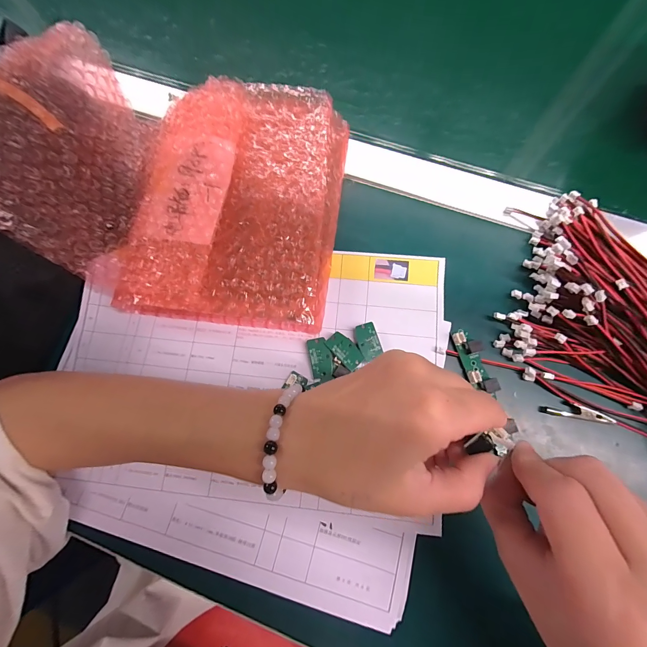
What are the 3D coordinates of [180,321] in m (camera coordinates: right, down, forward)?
(-0.118, -0.002, 0.257)

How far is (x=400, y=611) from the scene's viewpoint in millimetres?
204

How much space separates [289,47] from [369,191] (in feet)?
0.642

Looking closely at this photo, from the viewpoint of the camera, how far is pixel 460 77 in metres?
0.333

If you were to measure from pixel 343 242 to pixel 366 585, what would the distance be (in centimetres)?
25.5

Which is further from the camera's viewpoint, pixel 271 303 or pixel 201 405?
pixel 271 303

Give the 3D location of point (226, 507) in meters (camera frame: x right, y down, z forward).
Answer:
(-0.070, 0.132, 0.224)

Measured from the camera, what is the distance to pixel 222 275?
0.793 feet

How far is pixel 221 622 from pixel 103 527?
0.187 metres

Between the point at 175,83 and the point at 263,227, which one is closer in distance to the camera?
the point at 263,227

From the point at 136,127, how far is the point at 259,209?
0.172 metres

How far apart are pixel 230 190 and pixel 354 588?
12.21 inches

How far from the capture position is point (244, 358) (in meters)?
0.250

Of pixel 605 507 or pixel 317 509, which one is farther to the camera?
pixel 317 509

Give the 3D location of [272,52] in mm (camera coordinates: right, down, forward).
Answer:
(-54, -287, 332)

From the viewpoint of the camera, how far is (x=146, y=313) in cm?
26.2

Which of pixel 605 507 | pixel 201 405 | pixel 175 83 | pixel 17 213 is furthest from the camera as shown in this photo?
pixel 175 83

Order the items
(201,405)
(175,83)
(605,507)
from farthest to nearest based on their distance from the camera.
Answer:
(175,83) > (201,405) > (605,507)

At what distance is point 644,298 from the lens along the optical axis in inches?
8.76

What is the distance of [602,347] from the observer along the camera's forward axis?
23.2cm

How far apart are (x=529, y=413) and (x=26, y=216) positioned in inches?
15.14

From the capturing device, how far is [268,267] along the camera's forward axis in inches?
9.59

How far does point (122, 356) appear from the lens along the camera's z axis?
251 mm
